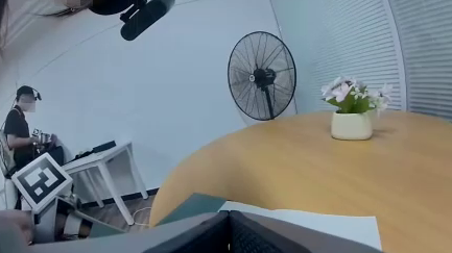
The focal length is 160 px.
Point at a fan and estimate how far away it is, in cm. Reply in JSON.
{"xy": [262, 69], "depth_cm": 129.9}
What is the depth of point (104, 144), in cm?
151.4
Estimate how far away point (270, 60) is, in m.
1.254
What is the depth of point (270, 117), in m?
1.445
